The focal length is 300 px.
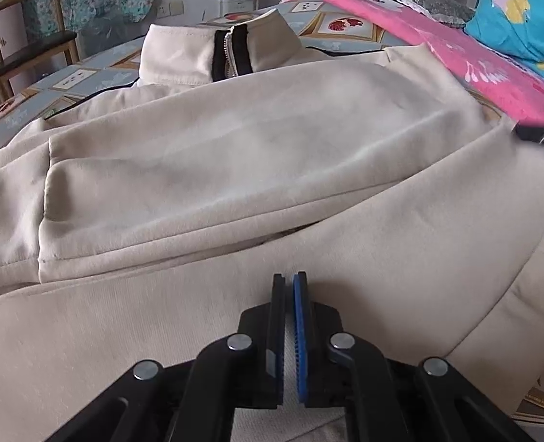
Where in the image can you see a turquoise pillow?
(535,23)

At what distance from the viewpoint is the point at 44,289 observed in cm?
11.1

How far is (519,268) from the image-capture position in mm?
126

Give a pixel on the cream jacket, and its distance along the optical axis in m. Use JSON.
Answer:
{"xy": [236, 159], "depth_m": 0.176}

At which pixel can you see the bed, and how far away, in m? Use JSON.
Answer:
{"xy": [347, 28], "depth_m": 0.394}

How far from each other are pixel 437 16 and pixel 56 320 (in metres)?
0.924

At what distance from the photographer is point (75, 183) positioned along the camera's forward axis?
0.148 metres

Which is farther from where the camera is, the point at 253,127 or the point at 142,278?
the point at 253,127

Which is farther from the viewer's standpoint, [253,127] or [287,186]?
[253,127]

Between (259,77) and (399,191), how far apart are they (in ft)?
0.520

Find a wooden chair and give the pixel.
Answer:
(27, 43)

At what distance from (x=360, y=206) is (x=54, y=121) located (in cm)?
27.4

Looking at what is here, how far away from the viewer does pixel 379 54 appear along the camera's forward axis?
0.311 metres

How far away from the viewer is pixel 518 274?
0.125 metres

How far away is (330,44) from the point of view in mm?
371

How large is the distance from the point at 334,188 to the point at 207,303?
0.088 meters

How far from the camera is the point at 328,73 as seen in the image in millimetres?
251

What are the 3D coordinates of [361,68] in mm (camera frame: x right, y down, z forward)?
(92, -157, 266)

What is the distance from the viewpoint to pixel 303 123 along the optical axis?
20.5 centimetres

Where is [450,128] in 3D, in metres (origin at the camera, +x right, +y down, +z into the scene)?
(0.138, -0.071, 0.190)

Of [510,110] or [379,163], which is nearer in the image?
[379,163]
